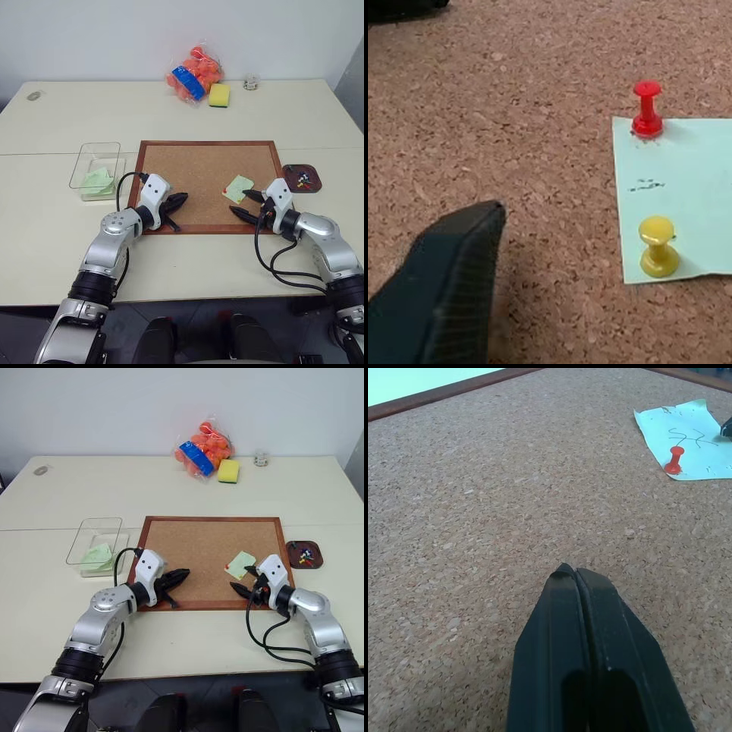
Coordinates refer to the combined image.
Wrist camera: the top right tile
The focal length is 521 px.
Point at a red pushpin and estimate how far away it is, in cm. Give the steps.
Position in the image: (647, 107)
Edge pixels: (647, 81), (647, 137)
Size in the image = 137 - 81 = 56 px
Real size ≈ 1.5 cm
Distance = focal length * real size / size in the image = 521 * 1.5 / 56 = 14.0 cm
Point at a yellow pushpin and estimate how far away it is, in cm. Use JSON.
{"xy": [660, 246], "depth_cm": 10.3}
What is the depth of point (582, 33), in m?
0.172
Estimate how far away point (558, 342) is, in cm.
9.7
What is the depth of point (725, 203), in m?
0.119
